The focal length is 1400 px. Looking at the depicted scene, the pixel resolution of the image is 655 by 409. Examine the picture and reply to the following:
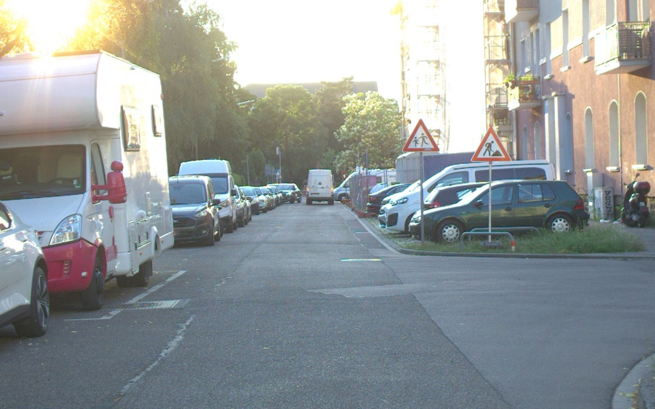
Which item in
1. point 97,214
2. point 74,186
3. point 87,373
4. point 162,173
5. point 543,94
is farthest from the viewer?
point 543,94

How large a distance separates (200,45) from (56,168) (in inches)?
2381

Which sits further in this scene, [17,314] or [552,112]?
[552,112]

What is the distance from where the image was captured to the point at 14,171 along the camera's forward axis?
670 inches

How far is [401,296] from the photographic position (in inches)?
721

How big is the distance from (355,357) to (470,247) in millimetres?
18043

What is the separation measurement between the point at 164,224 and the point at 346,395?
10841mm

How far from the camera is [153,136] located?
2012 cm

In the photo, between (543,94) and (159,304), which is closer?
(159,304)

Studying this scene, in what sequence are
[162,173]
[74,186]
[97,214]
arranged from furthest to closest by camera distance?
[162,173], [74,186], [97,214]

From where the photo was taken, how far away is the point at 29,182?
17947 mm

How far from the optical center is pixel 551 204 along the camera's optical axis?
105ft

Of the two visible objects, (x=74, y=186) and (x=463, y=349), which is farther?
(x=74, y=186)

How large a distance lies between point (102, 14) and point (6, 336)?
2008cm

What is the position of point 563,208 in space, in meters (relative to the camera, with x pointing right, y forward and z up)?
(5.36, 31.80, -0.08)

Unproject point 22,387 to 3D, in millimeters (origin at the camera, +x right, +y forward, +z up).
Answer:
(-2372, 10932, -1417)

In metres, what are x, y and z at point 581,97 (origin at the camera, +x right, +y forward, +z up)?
(8.68, 47.79, 3.63)

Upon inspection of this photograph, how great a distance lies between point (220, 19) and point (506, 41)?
81.2 ft

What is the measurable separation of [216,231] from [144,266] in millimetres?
16473

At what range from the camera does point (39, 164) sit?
66.1 ft

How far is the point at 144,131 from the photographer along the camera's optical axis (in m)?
19.5

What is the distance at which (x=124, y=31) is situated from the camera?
3226 centimetres

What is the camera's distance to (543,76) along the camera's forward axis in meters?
56.2
